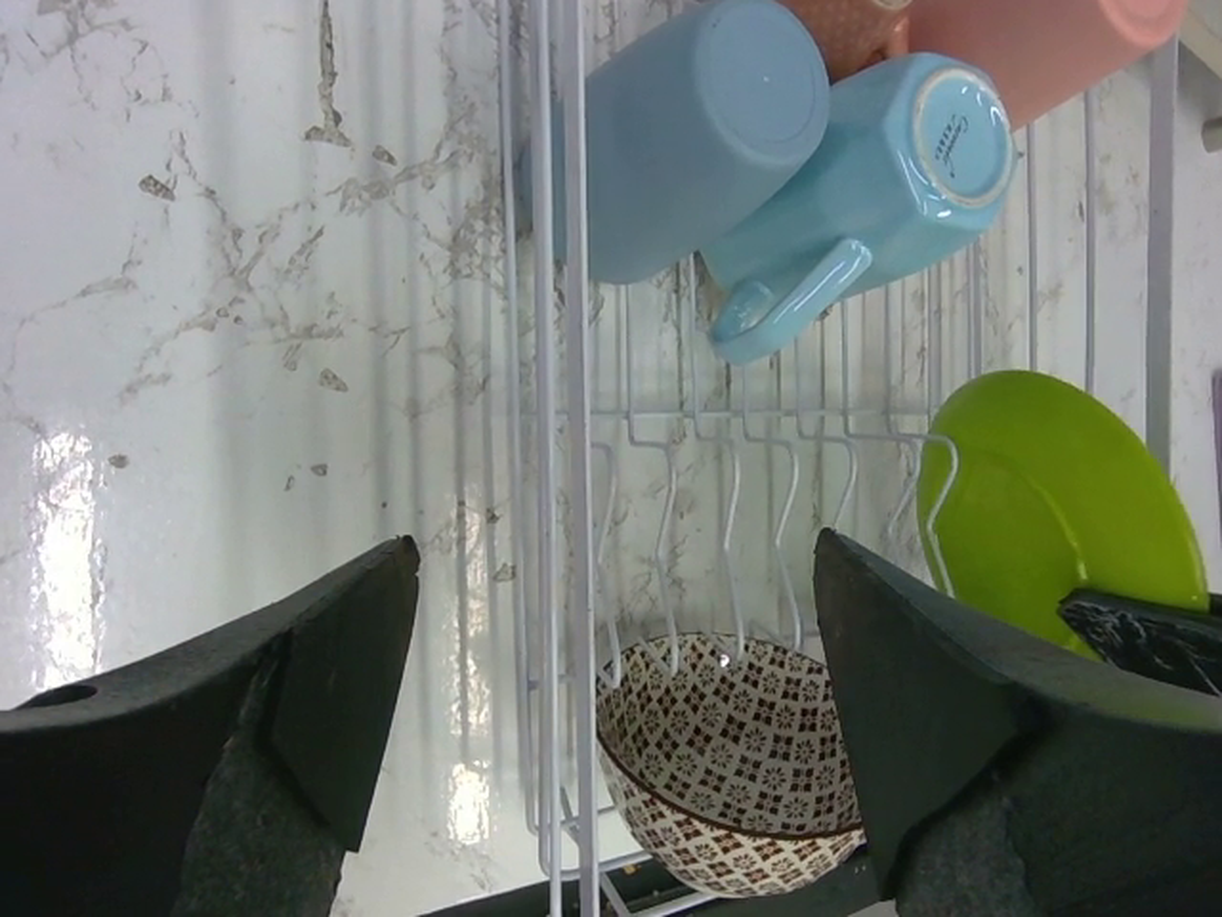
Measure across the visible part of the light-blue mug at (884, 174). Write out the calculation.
Actual span ≈ 12.4 cm
Opposite edges: (711, 271), (1003, 108)
Apparent span = √((1003 − 711)² + (271 − 108)²) = 334 px
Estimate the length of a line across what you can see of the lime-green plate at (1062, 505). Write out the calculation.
Actual span ≈ 9.7 cm
Opposite edges: (930, 563), (1158, 465)
Apparent span = √((1158 − 930)² + (563 − 465)²) = 248 px
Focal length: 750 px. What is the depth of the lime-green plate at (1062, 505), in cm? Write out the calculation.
Distance from the camera = focal length × actual span / apparent span = 750 × 9.7 / 248 = 29.3 cm
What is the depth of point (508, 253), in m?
0.312
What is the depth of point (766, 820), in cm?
29.7
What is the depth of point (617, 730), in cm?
29.5
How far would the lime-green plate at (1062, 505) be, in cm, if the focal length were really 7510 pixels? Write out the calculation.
Distance from the camera = focal length × actual span / apparent span = 7510 × 9.7 / 248 = 293.7 cm
